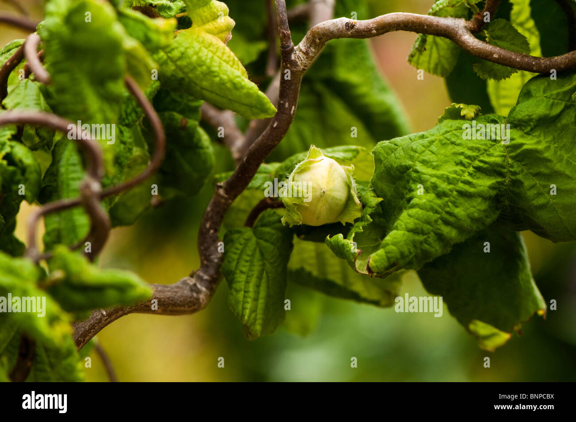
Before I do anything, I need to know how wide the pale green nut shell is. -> I'd put it at 16mm.
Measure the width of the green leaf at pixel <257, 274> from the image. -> 16mm wide.
